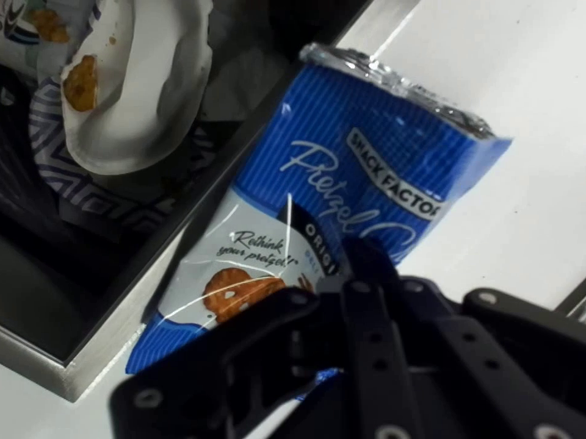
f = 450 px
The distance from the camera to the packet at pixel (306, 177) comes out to 17.8 centimeters.
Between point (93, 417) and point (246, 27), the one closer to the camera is point (93, 417).
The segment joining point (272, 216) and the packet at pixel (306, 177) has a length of 2.2 centimeters.
